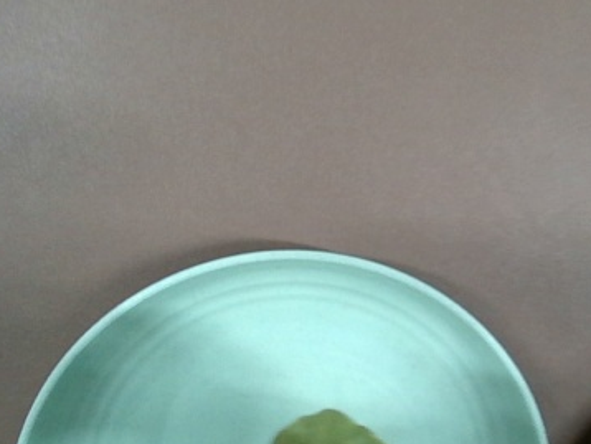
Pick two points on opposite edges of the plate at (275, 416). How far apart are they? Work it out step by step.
Physical span ~ 18.6 cm
Opposite edges: (22, 431), (533, 402)
Apparent span = sqrt((533 - 22)**2 + (431 - 402)**2) = 512 px
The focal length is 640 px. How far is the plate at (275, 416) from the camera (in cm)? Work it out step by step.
Depth = focal length * physical span / apparent span = 640 * 18.6 / 512 = 23.2 cm
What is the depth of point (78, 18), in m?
0.230
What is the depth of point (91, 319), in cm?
24.6
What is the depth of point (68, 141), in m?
0.235
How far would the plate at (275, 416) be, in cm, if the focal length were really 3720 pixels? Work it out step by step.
Depth = focal length * physical span / apparent span = 3720 * 18.6 / 512 = 135.1 cm
